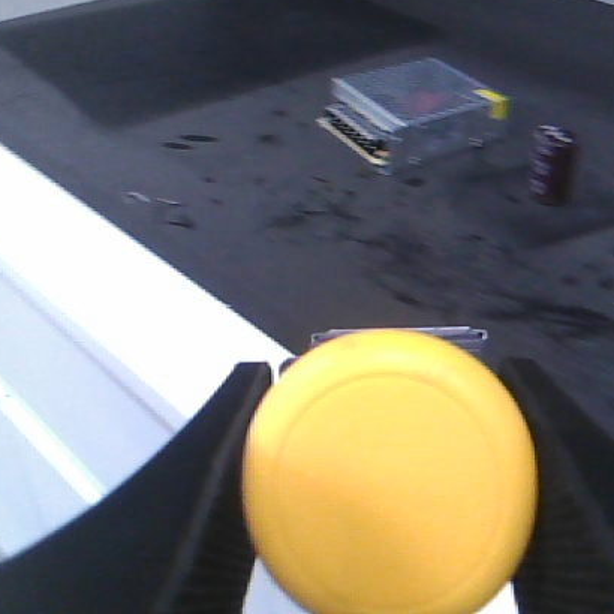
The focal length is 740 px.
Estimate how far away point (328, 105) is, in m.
0.662
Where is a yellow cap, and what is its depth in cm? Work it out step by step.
Position in the image: (390, 479)
Edges: (244, 471), (535, 471)
Apparent span = 535 - 244 = 291 px
Real span: about 3.6 cm
Distance = focal length * real span / apparent span = 740 * 3.6 / 291 = 9.2 cm
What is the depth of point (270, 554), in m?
0.091
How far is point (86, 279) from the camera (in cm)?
41.4
